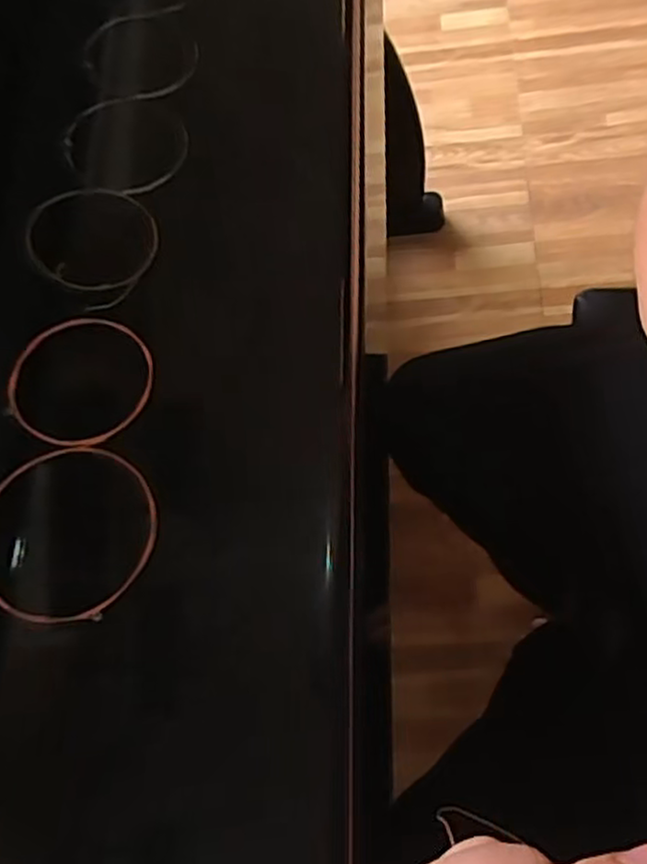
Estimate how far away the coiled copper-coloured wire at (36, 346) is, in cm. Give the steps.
Endpoints: (7, 382), (154, 381)
Actual size ≈ 7.4 cm
Size in pixels = √((154 - 7)² + (382 - 381)²) = 147 px
Focal length ≈ 690 px
Depth = focal length × actual size / size in pixels = 690 × 7.4 / 147 = 34.7 cm
